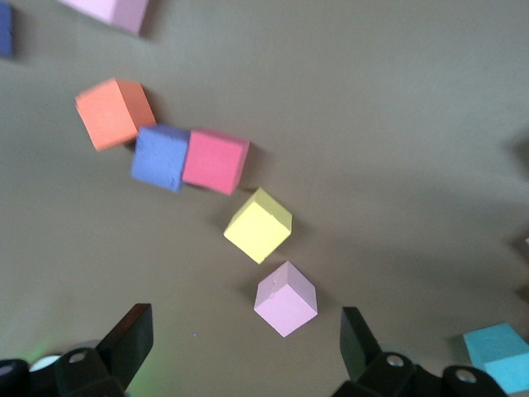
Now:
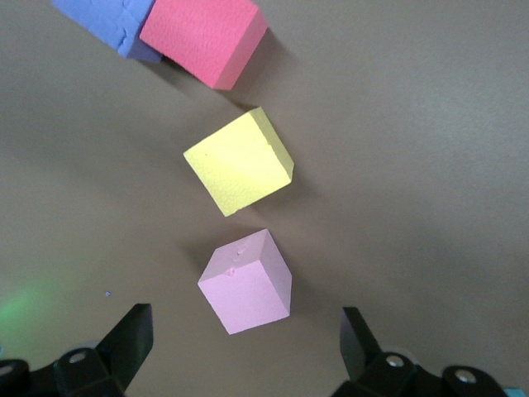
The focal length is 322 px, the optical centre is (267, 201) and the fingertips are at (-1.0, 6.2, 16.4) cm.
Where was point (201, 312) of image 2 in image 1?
[261, 329]
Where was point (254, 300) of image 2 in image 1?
[292, 310]
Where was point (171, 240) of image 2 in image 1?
[228, 286]
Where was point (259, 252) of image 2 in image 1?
[286, 278]
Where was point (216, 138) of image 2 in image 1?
[238, 217]
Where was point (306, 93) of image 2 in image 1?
[285, 170]
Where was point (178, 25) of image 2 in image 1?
[202, 168]
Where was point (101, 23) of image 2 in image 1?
[159, 178]
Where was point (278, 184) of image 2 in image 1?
[283, 236]
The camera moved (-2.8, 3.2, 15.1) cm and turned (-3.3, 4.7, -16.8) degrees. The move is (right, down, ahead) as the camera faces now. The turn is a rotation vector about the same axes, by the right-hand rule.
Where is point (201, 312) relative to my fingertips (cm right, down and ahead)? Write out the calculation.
Same point in image 1: (261, 329)
Lens distortion: small, but the point shifts too little to triangulate reliably
Depth: about 35.7 cm
Right of the camera = (x - centre x) * depth / focal length = (201 - 267) * 35.7 / 322 = -7.3 cm
Down from the camera = (y - centre y) * depth / focal length = (312 - 201) * 35.7 / 322 = 12.3 cm
From the fingertips = (right, down, depth) - fingertips = (-7.3, 12.3, 35.7) - (-1.0, 6.2, 16.4) = (-6.3, 6.1, 19.3) cm
Would closing now pinch that exact spot? no
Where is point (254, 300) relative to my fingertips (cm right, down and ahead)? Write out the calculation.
Same point in image 1: (292, 310)
Lens distortion: small, but the point shifts too little to triangulate reliably
Depth: about 27.2 cm
Right of the camera = (x - centre x) * depth / focal length = (254 - 267) * 27.2 / 322 = -1.1 cm
Down from the camera = (y - centre y) * depth / focal length = (300 - 201) * 27.2 / 322 = 8.4 cm
From the fingertips = (right, down, depth) - fingertips = (-1.1, 8.4, 27.2) - (-1.0, 6.2, 16.4) = (-0.1, 2.2, 10.8) cm
Would closing now pinch that exact spot? no
